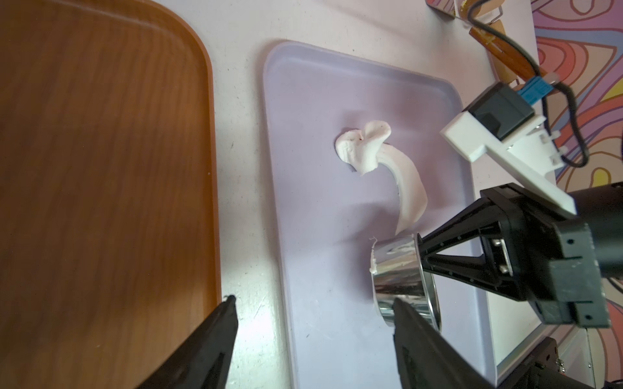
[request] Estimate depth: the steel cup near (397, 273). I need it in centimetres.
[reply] The steel cup near (397, 273) sits about 16.7 cm away.
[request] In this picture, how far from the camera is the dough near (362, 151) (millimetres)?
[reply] Roughly 185 mm from the viewpoint.
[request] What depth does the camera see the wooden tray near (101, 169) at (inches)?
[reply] It's about 4.8 in away.
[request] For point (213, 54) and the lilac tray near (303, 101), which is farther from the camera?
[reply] The lilac tray near (303, 101) lies farther out.
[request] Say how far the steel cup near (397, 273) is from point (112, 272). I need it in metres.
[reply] Around 0.183 m.
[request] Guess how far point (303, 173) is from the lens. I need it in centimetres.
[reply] Roughly 18.1 cm.
